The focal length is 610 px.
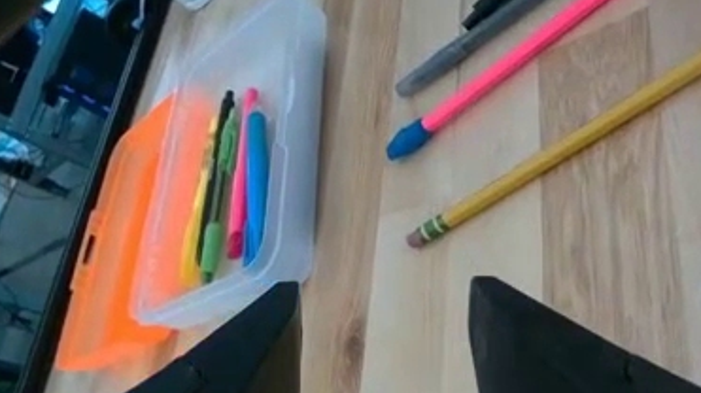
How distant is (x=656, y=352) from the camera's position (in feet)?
0.60

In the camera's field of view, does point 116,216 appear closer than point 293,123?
No

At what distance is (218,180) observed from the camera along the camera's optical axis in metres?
0.42

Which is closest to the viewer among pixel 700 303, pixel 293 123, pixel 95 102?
pixel 700 303

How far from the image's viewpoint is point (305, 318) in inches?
12.27

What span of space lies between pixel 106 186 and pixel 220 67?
165 mm

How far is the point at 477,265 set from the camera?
246 mm

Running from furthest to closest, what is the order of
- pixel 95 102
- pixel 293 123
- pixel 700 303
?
pixel 95 102
pixel 293 123
pixel 700 303

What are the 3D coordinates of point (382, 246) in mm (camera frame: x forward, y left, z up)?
(291, -15, -24)

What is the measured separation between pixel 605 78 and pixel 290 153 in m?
0.16

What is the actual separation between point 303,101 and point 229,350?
0.29 m

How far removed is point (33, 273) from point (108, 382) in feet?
11.80

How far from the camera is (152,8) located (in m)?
0.74

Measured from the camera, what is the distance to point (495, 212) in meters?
0.25

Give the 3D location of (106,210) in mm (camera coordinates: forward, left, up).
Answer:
(533, 215, -12)

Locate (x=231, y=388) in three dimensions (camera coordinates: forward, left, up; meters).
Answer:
(0.066, 0.013, -0.021)

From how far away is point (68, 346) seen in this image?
18.20 inches

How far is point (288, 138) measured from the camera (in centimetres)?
33.3

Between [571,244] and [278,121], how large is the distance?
0.773 ft

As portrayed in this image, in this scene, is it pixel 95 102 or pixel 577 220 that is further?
pixel 95 102

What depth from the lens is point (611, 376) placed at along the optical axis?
6.9 cm

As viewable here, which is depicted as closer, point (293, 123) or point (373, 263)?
point (373, 263)

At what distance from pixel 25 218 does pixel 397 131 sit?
4.01 m
